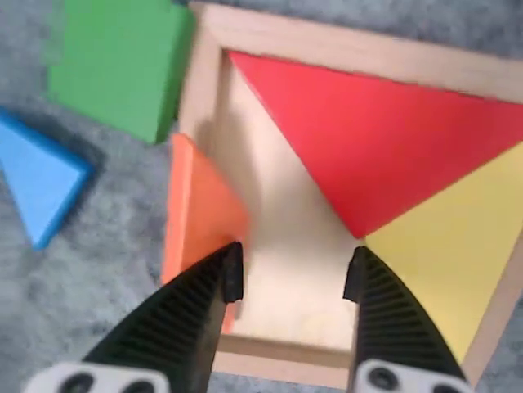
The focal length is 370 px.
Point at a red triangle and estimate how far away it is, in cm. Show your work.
Position in the image: (376, 140)
Edge pixels: (350, 230), (378, 78)
Size in the image = √((378 - 350)² + (230 - 78)²) = 155 px
Actual size ≈ 4.8 cm
Depth = focal length × actual size / size in the image = 370 × 4.8 / 155 = 11.5 cm
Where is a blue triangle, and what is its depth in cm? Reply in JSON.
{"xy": [37, 183], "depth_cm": 11.6}
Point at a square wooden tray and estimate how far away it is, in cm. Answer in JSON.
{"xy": [328, 49], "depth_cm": 10.4}
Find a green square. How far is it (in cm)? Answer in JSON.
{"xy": [114, 66], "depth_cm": 10.2}
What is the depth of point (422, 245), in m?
0.127
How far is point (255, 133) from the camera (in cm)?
11.8
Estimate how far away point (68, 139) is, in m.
0.120
